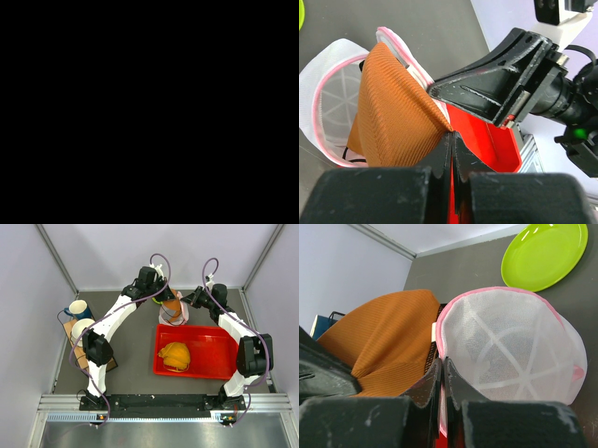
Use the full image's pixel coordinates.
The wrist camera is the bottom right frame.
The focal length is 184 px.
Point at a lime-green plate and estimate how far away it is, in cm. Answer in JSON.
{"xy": [544, 253], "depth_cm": 33.4}
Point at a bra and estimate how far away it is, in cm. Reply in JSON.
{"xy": [500, 340], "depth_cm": 16.2}
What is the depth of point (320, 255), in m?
0.648
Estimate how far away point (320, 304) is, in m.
0.680
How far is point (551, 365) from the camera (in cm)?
17.7
